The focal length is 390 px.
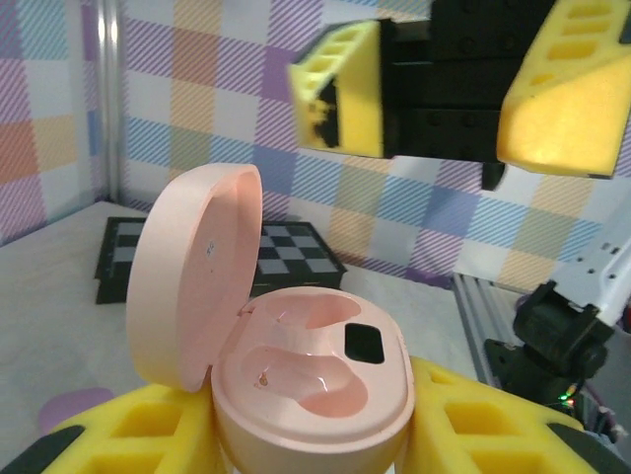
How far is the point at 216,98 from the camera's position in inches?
28.76

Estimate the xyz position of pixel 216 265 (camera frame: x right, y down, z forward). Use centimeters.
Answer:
(-1.9, 0.6, 8.0)

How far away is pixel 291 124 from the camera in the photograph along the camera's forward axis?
0.725m

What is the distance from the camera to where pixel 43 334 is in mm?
437

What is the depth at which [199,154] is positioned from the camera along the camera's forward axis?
2.561 feet

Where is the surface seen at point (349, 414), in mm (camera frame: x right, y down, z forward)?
(7, 30, 66)

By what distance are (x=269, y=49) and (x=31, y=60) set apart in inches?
14.63

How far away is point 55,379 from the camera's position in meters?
0.387

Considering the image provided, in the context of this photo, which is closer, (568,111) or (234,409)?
(234,409)

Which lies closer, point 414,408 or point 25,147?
point 414,408

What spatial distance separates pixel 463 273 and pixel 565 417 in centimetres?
76.4

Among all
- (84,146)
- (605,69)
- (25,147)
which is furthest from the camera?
(84,146)

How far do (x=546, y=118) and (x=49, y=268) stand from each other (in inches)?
24.83

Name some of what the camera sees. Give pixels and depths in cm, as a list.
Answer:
- open pink case (314, 390): 7.1 cm

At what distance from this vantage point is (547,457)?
53mm

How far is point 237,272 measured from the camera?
95 mm

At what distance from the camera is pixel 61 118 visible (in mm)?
667

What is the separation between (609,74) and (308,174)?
0.674 m
